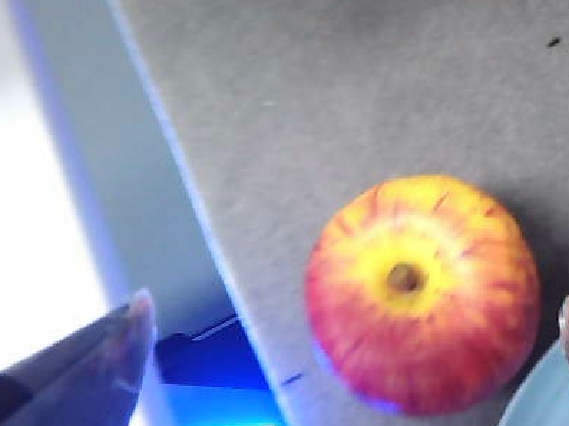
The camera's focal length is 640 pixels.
range to the apple at x=422, y=291 from gripper tips	5cm
